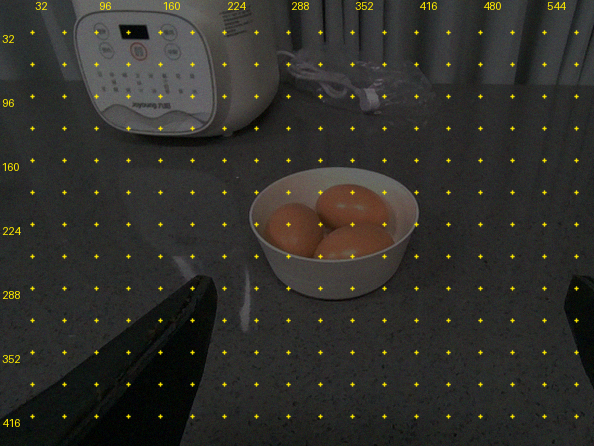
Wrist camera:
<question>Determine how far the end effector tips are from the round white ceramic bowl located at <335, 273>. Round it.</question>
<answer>17 cm</answer>
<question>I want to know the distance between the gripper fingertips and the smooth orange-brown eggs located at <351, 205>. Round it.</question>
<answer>22 cm</answer>
